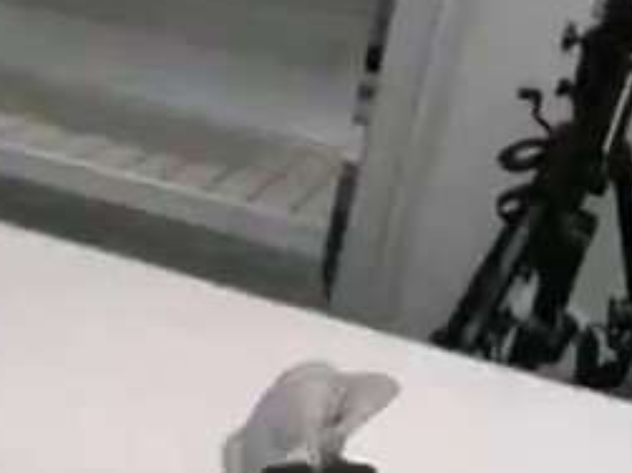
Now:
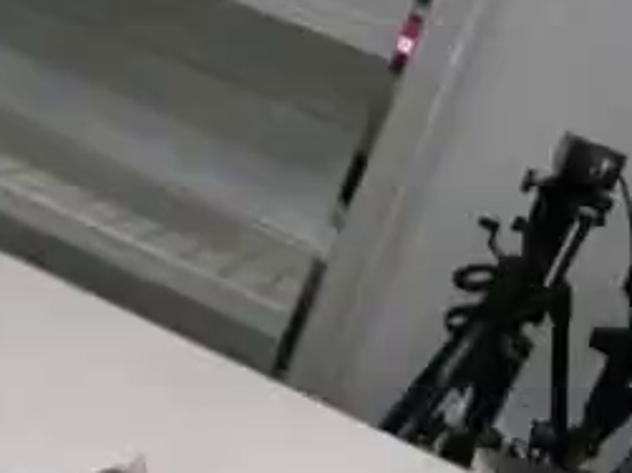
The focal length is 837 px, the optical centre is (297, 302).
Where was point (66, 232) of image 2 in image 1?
[80, 184]
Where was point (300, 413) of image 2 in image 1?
[344, 345]
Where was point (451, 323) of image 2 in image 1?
[504, 210]
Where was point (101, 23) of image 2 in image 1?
out of view
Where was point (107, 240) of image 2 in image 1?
[123, 185]
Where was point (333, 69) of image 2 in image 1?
out of view
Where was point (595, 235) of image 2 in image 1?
out of view
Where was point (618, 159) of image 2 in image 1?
out of view
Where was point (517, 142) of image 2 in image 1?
out of view
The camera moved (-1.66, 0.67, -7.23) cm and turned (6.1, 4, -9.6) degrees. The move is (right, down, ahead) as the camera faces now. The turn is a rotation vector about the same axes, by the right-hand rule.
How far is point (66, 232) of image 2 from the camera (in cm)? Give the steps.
Match in image 1: (80, 184)
Lens distortion: small
Corrected for the turn = (80, 184) rotated by (-6.1, -4, 9.6) degrees = (35, 232)
Parallax in x = 35 - 66 = -31 px
Pixels from centre = 35 - 297 = -262 px
Depth = (focal length * move right - pixels from centre * move ahead) / parallax = (837 * (-1.66) - (-262) * (-7.23)) / (-31) = (-1389.42 - 1894.26) / (-31) = -3283.68 / (-31) = 105.9 cm
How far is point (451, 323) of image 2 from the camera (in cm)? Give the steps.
Match in image 1: (504, 210)
Lens distortion: small
Corrected for the turn = (504, 210) rotated by (-6.1, -4, 9.6) degrees = (447, 330)
Parallax in y = 330 - 323 = 7 px, too small to triangulate
Depth: about 108.1 cm
